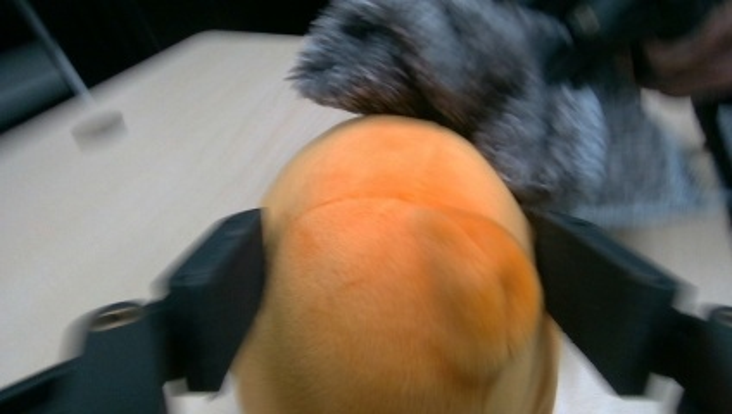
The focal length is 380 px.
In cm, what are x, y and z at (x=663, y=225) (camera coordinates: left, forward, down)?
(-17.5, 21.8, 1.0)

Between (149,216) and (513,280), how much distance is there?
0.898 ft

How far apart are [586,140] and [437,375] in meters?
0.08

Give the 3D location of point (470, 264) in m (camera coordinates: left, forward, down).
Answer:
(-0.021, 0.074, 0.011)

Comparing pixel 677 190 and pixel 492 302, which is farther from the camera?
pixel 677 190

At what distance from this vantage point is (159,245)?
0.826ft

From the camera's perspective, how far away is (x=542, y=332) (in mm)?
87

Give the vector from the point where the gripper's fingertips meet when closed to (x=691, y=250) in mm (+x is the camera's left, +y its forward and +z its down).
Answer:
(-169, 91, 17)

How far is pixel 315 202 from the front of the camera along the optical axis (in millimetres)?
86

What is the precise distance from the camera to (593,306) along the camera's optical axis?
0.240ft

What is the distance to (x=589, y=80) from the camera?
11.6cm

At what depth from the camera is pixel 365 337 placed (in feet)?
0.24

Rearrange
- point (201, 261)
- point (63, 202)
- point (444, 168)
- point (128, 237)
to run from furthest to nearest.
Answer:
point (63, 202), point (128, 237), point (444, 168), point (201, 261)

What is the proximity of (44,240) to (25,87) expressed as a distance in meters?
1.84

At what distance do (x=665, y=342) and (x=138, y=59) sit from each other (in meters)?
1.85

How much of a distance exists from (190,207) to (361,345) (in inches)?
9.51

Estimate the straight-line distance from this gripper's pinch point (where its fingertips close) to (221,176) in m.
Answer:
0.23

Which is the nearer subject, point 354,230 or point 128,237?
point 354,230

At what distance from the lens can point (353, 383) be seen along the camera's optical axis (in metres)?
0.07

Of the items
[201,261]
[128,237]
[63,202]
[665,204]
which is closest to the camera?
[201,261]

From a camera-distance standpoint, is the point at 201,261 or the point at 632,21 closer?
the point at 201,261

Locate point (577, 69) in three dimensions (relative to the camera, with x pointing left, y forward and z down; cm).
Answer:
(-6.5, 11.5, -4.2)

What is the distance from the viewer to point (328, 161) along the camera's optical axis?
92mm

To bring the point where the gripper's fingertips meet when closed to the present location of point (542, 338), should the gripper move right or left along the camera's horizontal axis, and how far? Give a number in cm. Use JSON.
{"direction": "right", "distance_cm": 3.2}

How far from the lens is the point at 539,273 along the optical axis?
9.0 centimetres

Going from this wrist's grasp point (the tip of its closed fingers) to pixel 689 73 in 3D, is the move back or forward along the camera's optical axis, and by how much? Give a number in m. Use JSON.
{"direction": "forward", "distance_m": 0.042}

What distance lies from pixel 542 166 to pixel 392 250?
0.06 metres
